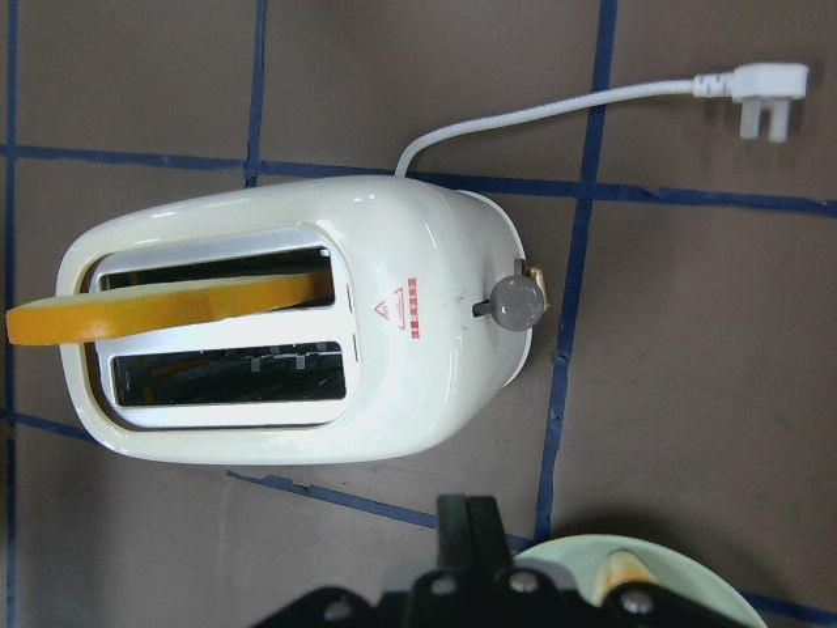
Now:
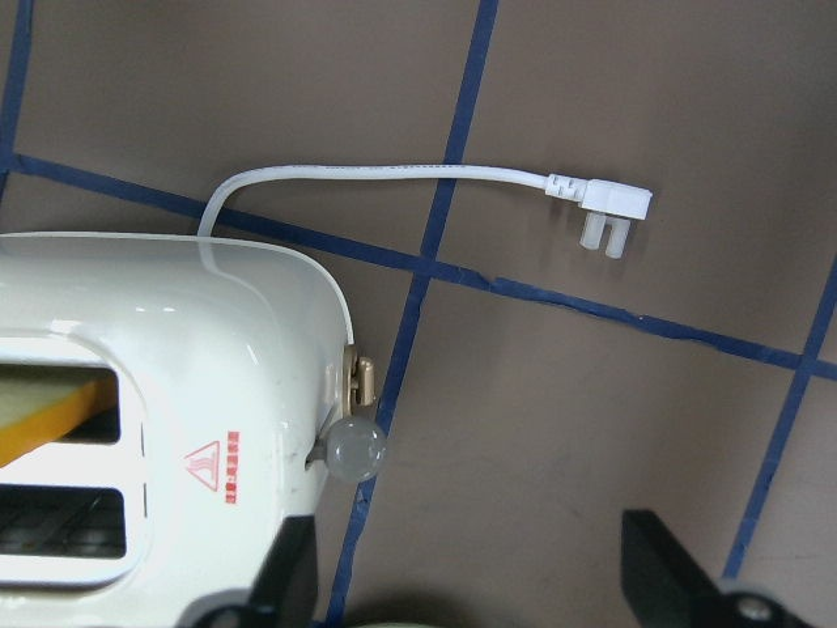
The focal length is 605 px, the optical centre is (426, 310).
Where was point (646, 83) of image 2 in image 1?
out of view
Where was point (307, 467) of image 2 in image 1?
[476, 315]
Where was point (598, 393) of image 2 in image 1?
[787, 289]
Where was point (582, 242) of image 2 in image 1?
[741, 135]
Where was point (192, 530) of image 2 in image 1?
[391, 365]
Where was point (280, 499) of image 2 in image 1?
[454, 333]
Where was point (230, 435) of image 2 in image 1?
[410, 281]
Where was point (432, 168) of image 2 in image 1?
[580, 98]
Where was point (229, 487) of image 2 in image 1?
[413, 325]
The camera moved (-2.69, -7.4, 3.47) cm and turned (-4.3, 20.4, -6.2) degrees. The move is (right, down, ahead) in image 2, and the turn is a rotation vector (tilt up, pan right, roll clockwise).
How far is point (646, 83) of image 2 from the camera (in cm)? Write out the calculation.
In image 1: out of view, so can't triangulate
Estimated depth ≈ 33.4 cm
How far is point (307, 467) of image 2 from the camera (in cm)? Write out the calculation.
In image 1: (476, 315)
Lens distortion: small
Without the rotation = (476, 315) rotated by (4.3, -20.4, 6.2) degrees = (258, 262)
Disparity in y = 262 - 467 = -205 px
Pixels from centre = 262 - 310 = -48 px
Depth = (focal length * move down - pixels from centre * move ahead) / disparity = (605 * (-7.4) - (-48) * 3.47) / (-205) = (-4477 - (-166.56)) / (-205) = -4310.44 / (-205) = 21.0 cm
